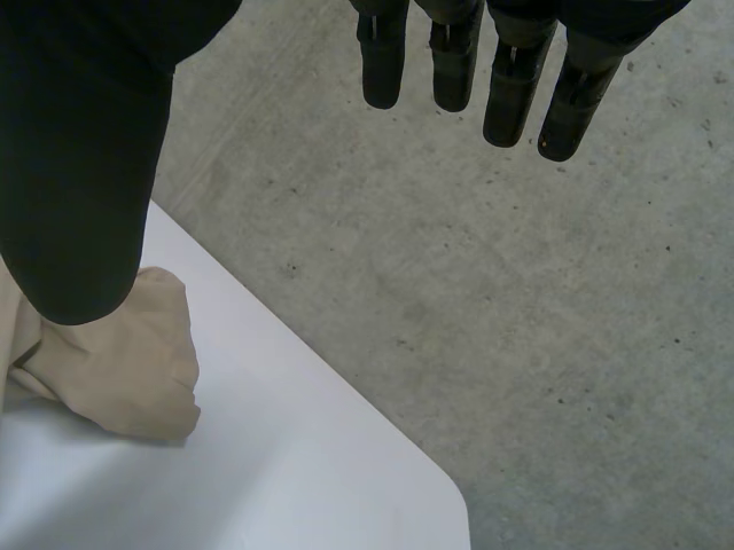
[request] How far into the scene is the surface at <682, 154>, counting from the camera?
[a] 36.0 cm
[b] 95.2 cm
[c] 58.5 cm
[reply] [c]
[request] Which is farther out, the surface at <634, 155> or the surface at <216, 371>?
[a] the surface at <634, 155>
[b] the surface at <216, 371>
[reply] [a]
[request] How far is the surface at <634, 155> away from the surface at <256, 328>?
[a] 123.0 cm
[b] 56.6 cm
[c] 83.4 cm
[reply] [b]
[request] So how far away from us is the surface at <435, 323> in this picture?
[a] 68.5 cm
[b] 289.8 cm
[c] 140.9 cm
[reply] [a]
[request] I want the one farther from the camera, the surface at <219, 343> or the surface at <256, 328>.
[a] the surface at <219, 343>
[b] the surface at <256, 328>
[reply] [b]
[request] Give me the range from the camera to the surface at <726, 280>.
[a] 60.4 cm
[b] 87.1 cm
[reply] [a]
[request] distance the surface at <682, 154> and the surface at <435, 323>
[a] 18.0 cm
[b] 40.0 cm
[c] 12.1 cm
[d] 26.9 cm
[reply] [b]
